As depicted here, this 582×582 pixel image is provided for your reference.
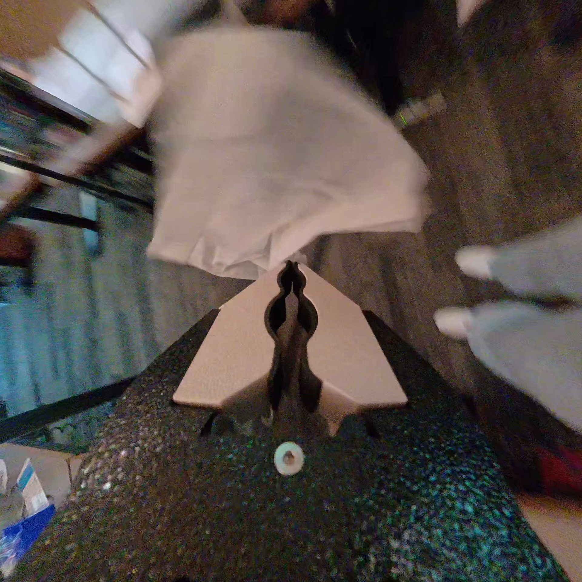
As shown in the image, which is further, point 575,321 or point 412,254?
point 412,254

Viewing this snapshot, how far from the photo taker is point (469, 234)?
0.97m

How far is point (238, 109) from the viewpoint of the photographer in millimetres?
571

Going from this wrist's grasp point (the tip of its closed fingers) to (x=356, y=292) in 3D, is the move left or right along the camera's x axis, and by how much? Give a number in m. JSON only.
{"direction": "right", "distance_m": 0.313}

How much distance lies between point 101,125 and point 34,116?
0.542 feet

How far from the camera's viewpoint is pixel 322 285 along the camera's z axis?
112 mm

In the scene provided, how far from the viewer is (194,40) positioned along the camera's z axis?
0.59 meters

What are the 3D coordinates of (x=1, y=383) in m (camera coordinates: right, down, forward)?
(-3.834, 1.230, 3.233)

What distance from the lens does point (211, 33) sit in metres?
0.57

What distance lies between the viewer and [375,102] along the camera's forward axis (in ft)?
3.76

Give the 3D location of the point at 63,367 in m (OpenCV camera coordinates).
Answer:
(-2.306, 0.779, 2.475)

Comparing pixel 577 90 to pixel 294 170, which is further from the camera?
pixel 577 90

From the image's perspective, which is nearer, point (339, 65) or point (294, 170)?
point (294, 170)

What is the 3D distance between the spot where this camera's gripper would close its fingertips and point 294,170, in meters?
0.56

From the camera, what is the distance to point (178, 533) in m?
0.04

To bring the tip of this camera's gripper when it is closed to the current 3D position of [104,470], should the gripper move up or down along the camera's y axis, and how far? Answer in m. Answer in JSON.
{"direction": "down", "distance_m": 0.052}

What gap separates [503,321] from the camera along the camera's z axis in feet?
1.87

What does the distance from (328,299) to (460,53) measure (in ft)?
4.89

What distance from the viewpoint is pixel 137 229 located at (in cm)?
197.6

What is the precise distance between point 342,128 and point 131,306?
204.8cm

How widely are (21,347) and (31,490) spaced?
2835 millimetres

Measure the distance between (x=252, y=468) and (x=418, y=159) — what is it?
3.620 ft

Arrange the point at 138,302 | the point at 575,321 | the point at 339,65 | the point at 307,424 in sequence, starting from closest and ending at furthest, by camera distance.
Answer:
1. the point at 575,321
2. the point at 339,65
3. the point at 307,424
4. the point at 138,302

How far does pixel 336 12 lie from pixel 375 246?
89.1 centimetres

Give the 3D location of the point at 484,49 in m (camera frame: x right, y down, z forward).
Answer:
(0.765, -0.952, 0.964)

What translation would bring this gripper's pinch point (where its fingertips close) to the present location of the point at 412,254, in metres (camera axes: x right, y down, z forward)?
(0.529, -0.143, 0.908)

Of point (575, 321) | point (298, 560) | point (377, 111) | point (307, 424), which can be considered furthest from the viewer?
point (307, 424)
